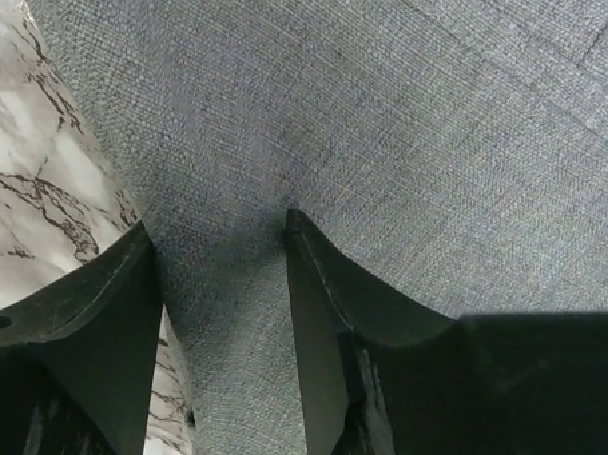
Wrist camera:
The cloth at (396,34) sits 68mm from the gripper's fingertips.
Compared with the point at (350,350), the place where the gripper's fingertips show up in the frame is higher.
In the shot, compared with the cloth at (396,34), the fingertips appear lower.
